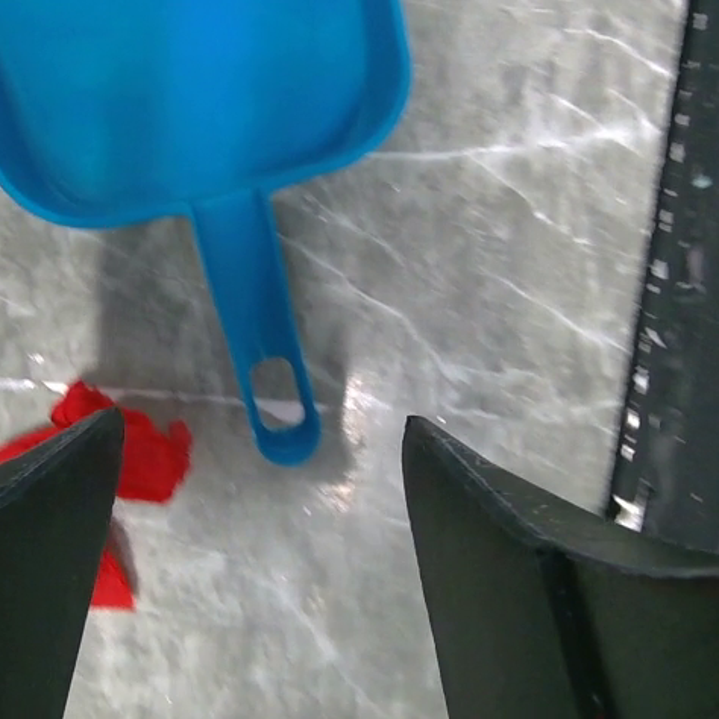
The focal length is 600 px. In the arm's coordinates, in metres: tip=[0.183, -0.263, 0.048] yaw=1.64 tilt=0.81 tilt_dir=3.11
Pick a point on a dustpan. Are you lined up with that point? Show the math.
Dustpan: pixel (182, 97)
Going straight down, the gripper lands at: (256, 406)
Gap right in the picture ≈ -0.023 m
Gap up in the picture ≈ 0.092 m
Picture right, in the arm's axes = (cos(yaw), sin(yaw)) = (cos(1.64), sin(1.64)) = (-0.069, 0.998)
Picture up, in the arm's axes = (-sin(yaw), cos(yaw)) = (-0.998, -0.069)
Move = gap right * picture right + gap up * picture up = -0.023 * (-0.069, 0.998) + 0.092 * (-0.998, -0.069) = (-0.090, -0.029) m
Goal = tip + move = (0.183, -0.263) + (-0.090, -0.029) = (0.093, -0.292) m
Length of the move = sqrt((-0.090)^2 + (-0.029)^2) = 0.095 m
Lined up (within 0.02 m)? 0.095 >= 0.02, so no
